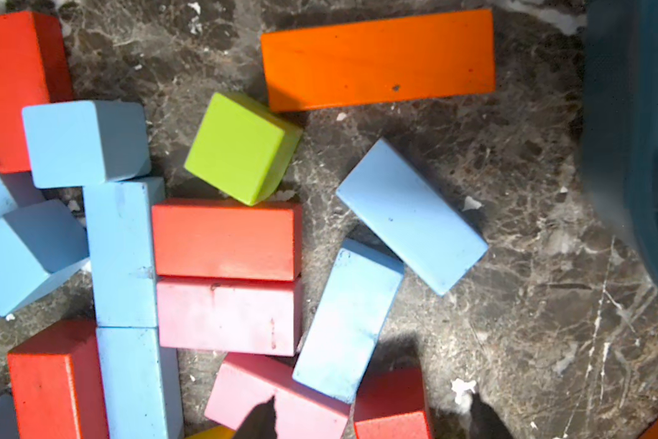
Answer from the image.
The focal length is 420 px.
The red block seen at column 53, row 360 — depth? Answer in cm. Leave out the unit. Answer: 17.4
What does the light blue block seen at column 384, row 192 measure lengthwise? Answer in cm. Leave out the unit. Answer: 5.9
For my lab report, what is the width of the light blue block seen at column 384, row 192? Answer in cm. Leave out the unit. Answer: 2.8
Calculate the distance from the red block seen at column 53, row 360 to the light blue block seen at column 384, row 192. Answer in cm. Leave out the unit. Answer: 15.3
